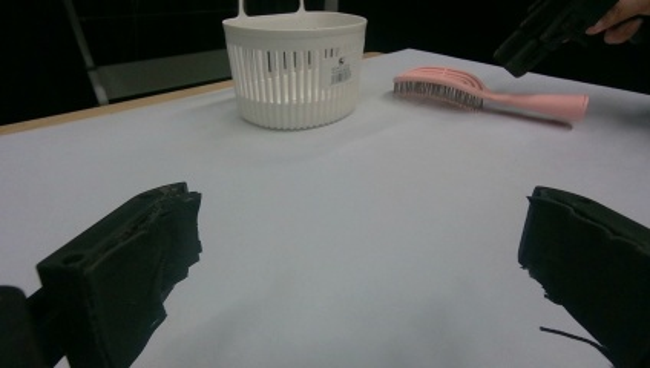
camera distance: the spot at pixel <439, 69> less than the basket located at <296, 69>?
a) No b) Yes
a) No
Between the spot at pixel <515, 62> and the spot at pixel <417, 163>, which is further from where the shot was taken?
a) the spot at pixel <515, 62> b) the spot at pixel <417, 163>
a) the spot at pixel <515, 62>
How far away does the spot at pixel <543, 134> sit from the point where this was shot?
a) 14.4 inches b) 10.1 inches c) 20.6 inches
a) 14.4 inches
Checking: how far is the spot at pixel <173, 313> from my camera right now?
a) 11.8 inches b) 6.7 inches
b) 6.7 inches
